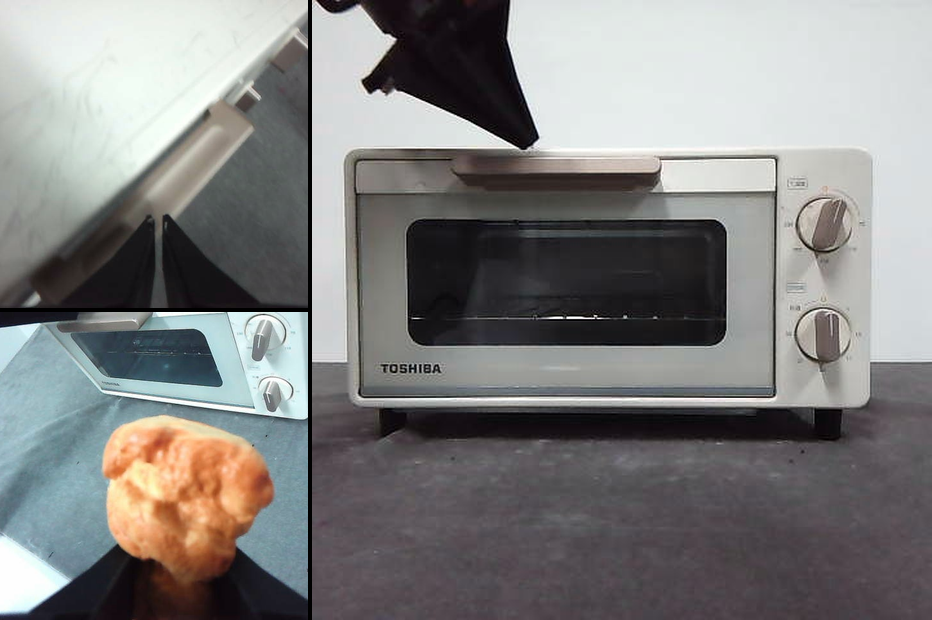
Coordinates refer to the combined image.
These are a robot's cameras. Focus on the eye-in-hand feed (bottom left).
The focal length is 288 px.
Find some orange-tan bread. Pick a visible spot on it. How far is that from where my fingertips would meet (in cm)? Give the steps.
Where the fingertips would meet: pixel (175, 534), depth: about 12.3 cm
Orange-tan bread: pixel (184, 494), depth: about 7.8 cm
Forward = object depth - fingertip depth = 7.8 - 12.3 = -4.5 cm
Right of the fingertips: about 0.2 cm
Down from the fingertips: about -2.2 cm
Total distance = sqrt(forward^2 + right^2 + down^2) = sqrt((-4.5)^2 + 0.2^2 + (-2.2)^2) = 5.0 cm
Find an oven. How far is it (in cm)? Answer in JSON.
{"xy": [219, 351], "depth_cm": 31.1}
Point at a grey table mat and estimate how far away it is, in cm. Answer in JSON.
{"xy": [40, 439], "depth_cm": 59.3}
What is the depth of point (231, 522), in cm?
7.9
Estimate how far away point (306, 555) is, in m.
0.30
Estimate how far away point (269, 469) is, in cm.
35.9
